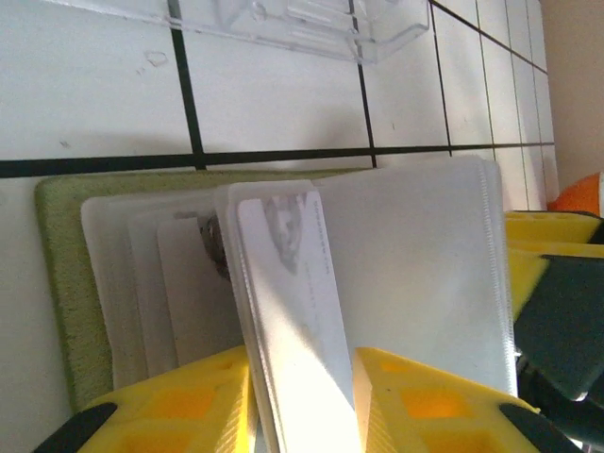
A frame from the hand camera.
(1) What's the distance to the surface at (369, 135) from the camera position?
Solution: 18.6 cm.
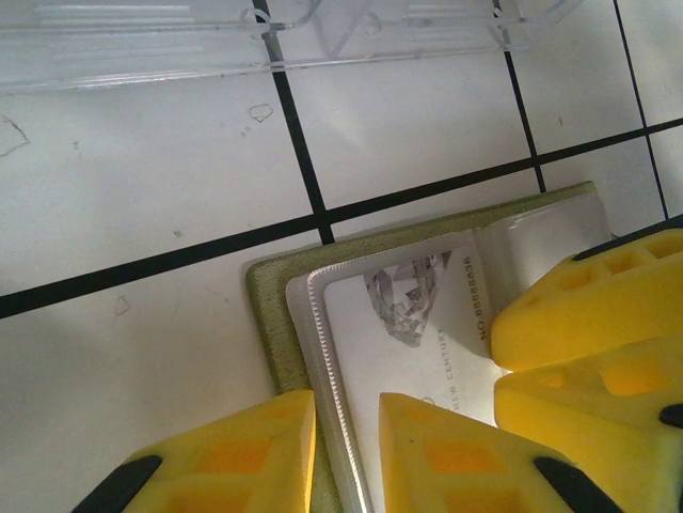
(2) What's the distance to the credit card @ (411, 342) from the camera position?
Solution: 11.0 cm.
